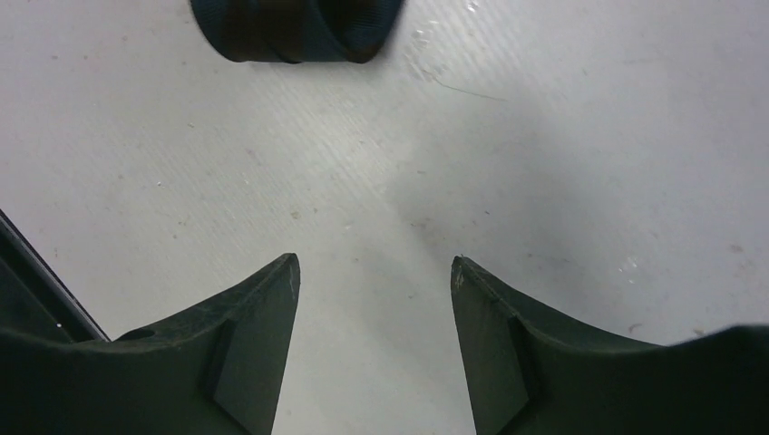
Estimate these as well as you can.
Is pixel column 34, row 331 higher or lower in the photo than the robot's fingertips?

lower

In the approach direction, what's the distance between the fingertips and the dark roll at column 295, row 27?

3.1 inches

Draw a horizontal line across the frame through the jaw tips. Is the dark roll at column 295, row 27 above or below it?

above

